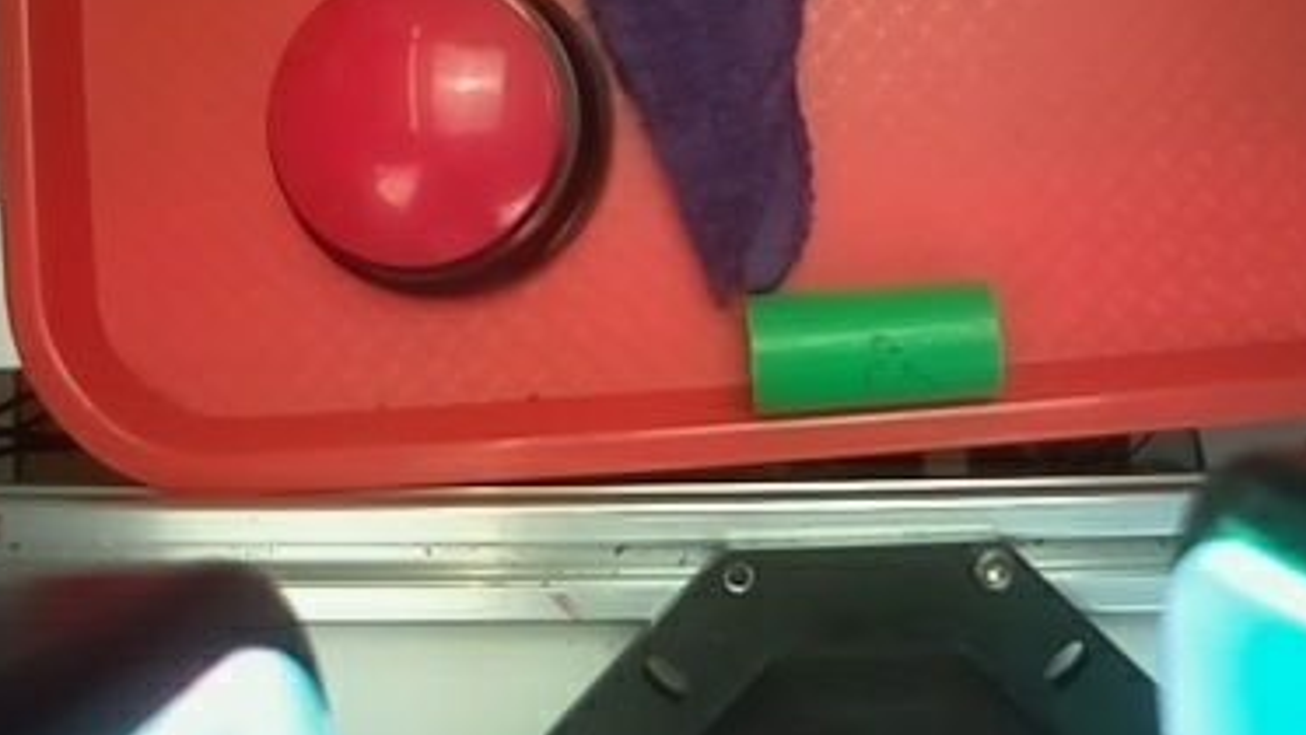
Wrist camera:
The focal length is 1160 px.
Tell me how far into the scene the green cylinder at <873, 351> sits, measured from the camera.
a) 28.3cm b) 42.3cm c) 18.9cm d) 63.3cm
a) 28.3cm
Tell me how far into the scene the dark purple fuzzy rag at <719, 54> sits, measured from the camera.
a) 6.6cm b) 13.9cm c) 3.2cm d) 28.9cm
d) 28.9cm
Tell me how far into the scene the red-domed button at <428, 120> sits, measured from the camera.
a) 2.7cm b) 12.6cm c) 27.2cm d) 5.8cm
c) 27.2cm
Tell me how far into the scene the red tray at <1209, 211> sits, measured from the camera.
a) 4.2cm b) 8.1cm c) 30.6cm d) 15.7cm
c) 30.6cm
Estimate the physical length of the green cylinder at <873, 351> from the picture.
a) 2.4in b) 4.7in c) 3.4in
a) 2.4in
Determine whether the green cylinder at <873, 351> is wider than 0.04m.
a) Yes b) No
b) No
